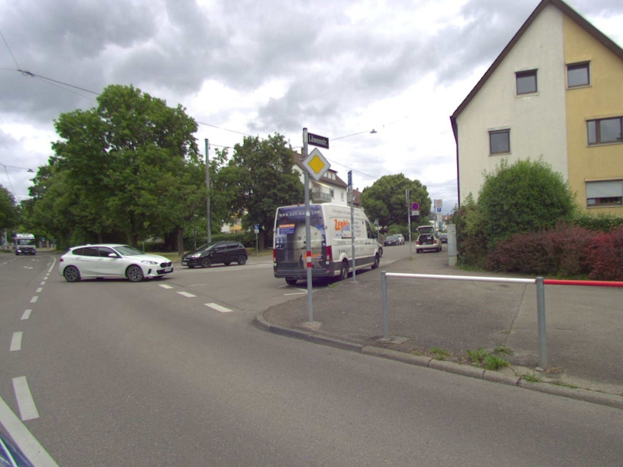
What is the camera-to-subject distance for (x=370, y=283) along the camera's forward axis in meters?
12.6

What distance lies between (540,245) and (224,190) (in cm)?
2948

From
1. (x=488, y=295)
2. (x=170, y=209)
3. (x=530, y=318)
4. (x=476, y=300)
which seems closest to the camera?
(x=530, y=318)

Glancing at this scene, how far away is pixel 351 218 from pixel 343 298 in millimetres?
2992

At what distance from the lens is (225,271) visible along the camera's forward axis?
25646 mm

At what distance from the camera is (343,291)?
11663mm

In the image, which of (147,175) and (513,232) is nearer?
(513,232)

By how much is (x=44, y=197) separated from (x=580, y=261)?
91814 mm

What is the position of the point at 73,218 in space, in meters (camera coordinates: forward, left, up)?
(52.33, 28.29, 1.65)

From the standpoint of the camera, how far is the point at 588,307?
24.7 feet

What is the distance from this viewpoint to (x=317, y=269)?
12393 millimetres

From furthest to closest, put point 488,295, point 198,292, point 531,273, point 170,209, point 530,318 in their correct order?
point 170,209
point 198,292
point 531,273
point 488,295
point 530,318

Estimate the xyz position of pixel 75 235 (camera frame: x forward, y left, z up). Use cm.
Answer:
(6450, 3461, -31)

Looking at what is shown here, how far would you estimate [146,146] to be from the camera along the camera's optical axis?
41549 mm

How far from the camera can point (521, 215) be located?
12726mm

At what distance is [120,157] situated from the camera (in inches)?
1412

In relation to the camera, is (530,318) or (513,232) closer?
(530,318)

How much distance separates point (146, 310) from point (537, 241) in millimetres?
10936

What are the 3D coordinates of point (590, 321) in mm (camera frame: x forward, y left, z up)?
(6479, -4487, -1383)

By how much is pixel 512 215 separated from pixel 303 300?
277 inches

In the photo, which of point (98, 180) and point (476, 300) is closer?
point (476, 300)

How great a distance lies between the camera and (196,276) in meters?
22.3

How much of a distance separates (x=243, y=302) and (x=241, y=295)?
60.3 inches
